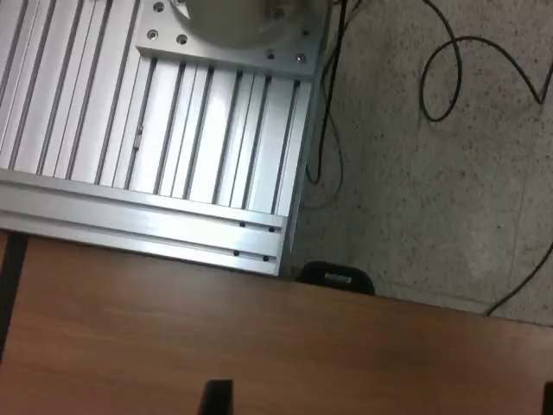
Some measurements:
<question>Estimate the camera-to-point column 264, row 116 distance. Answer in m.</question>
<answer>Approximately 0.54 metres.</answer>
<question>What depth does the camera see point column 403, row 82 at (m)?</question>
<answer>Approximately 1.32 metres.</answer>
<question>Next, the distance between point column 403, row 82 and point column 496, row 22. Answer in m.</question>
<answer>Approximately 0.27 metres.</answer>
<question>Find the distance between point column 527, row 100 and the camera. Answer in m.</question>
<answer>Approximately 1.29 metres.</answer>
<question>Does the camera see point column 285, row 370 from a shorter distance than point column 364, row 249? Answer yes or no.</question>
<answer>Yes.</answer>
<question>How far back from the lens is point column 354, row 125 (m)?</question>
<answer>Approximately 1.30 metres.</answer>
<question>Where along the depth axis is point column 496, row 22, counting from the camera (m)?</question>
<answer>Approximately 1.32 metres.</answer>
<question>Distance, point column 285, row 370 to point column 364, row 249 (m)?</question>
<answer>Approximately 0.73 metres.</answer>
